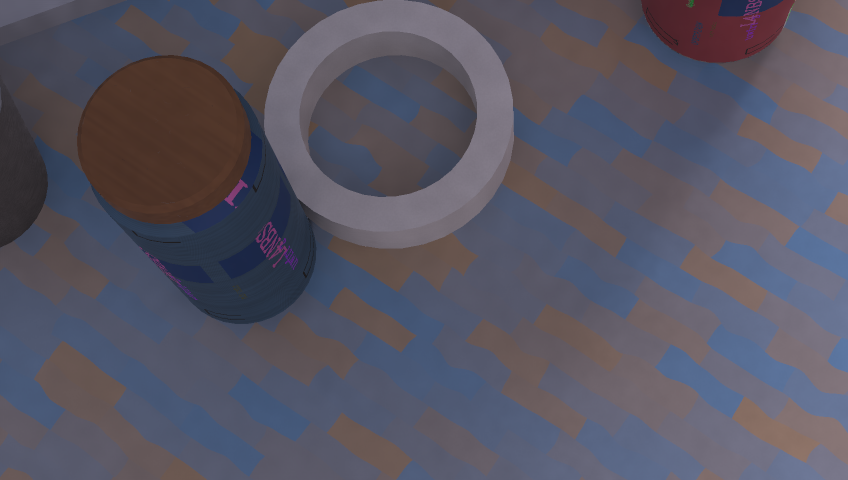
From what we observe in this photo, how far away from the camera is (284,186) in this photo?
50.0 cm

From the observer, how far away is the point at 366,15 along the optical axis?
585mm

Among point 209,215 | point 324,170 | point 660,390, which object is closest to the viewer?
point 209,215

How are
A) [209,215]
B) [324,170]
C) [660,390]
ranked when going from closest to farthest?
[209,215]
[660,390]
[324,170]

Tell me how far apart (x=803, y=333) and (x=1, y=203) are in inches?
13.11

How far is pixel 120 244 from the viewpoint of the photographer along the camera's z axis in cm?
58.8

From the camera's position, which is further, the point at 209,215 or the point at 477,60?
the point at 477,60

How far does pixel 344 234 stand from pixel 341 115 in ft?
0.196

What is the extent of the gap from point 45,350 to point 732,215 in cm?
29.9

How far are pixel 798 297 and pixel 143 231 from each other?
0.272 meters

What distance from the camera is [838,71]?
1.924 ft

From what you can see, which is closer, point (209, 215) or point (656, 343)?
point (209, 215)

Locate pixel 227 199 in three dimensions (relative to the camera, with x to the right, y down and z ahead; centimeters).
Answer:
(-6.6, -1.4, 45.1)

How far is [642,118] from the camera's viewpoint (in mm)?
587

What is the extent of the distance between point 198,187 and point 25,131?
15.8 centimetres

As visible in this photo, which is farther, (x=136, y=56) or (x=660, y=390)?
(x=136, y=56)

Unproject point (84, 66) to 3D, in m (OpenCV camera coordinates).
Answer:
(-0.155, -0.079, 0.615)

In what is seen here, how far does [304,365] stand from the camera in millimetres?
565

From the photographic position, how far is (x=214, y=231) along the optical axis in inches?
17.98

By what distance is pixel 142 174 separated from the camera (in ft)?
1.435

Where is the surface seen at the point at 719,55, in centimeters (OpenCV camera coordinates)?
(12.7, -8.0, 58.0)

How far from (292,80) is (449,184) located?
8.4 centimetres

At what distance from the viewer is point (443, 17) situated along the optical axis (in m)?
0.582
